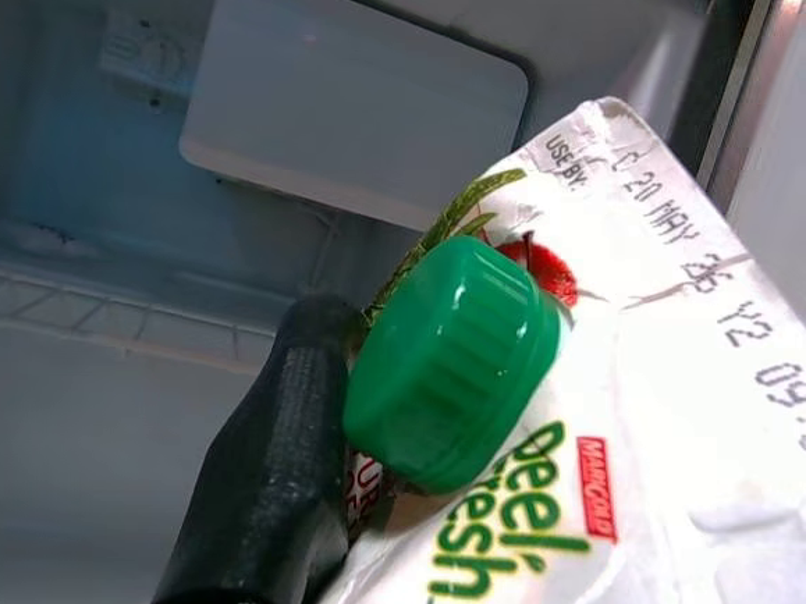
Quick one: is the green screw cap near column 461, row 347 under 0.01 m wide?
no
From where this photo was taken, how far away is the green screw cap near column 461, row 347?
5.9 cm
